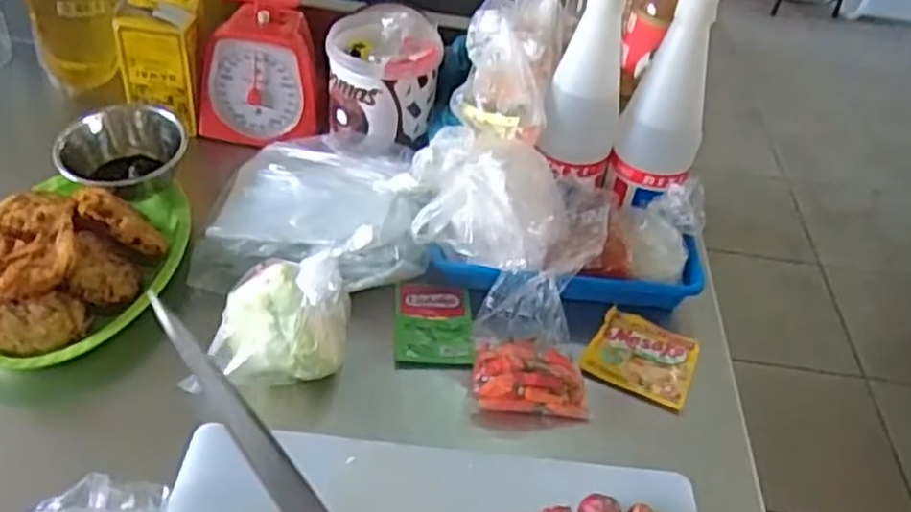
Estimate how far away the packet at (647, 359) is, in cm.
64.5
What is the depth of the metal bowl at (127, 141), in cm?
69.9
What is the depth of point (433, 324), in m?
0.642
